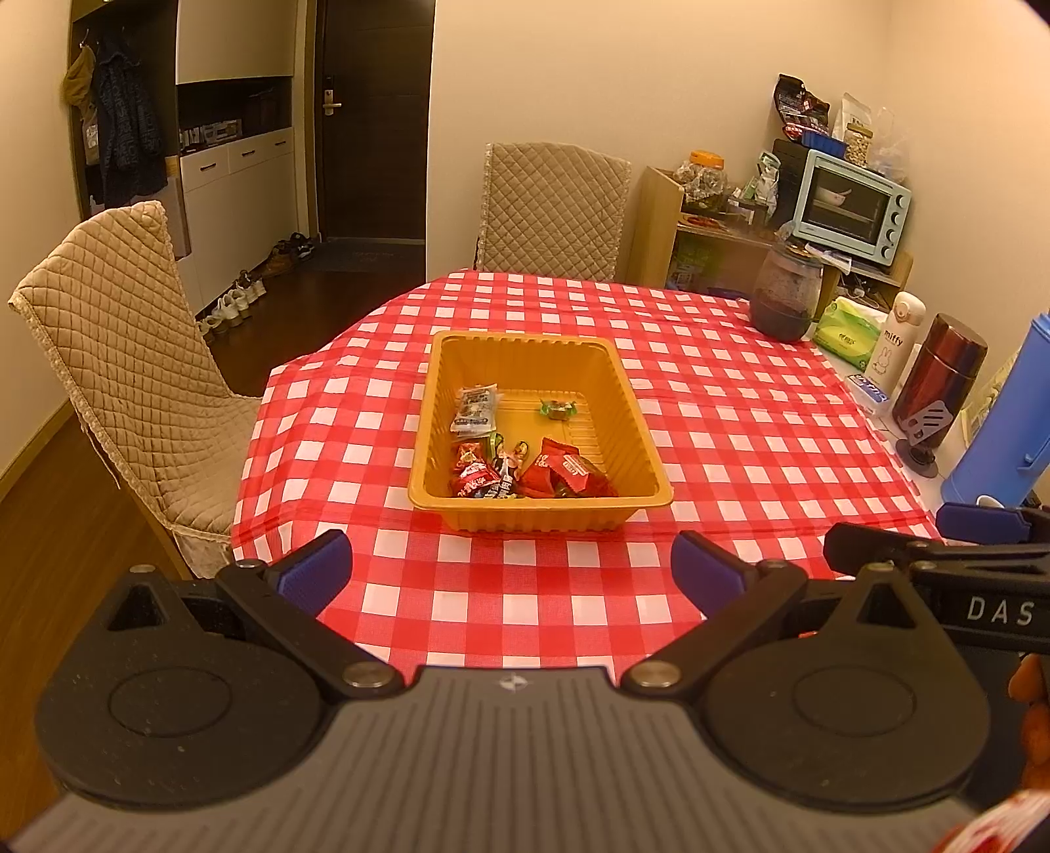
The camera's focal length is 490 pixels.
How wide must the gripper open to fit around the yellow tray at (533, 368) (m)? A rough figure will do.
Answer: The real-world width of the yellow tray at (533, 368) is close to 0.22 m.
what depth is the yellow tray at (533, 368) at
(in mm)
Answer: The range from the camera to the yellow tray at (533, 368) is 593 mm.
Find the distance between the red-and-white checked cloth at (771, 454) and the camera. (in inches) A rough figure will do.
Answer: From the lens, the red-and-white checked cloth at (771, 454) is about 21 in away.
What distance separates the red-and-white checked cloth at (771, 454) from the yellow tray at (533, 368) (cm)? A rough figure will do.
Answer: distance from the red-and-white checked cloth at (771, 454) to the yellow tray at (533, 368) is roughly 32 cm
